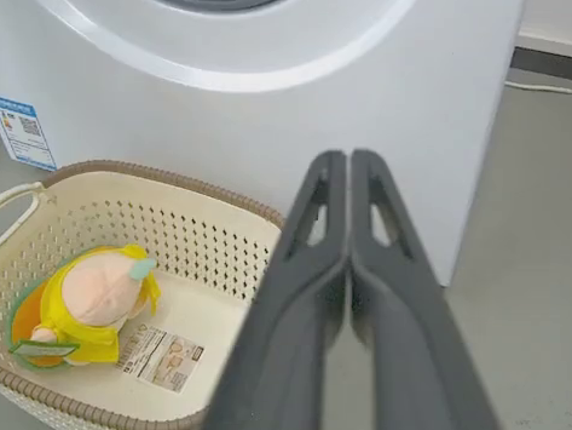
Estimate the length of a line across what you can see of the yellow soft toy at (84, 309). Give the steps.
Real size ≈ 9.9 cm
Opposite edges: (80, 254), (88, 362)
Size in pixels = sqrt((88 - 80)^2 + (362 - 254)^2) = 108 px
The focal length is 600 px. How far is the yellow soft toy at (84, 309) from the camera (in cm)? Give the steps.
Distance from the camera = focal length * real size / size in pixels = 600 * 9.9 / 108 = 55.0 cm
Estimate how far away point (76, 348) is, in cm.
52.2
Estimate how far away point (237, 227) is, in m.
0.616
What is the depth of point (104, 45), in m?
0.620
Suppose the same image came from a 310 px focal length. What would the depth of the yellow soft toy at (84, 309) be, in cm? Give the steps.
Distance from the camera = focal length * real size / size in pixels = 310 * 9.9 / 108 = 28.4 cm
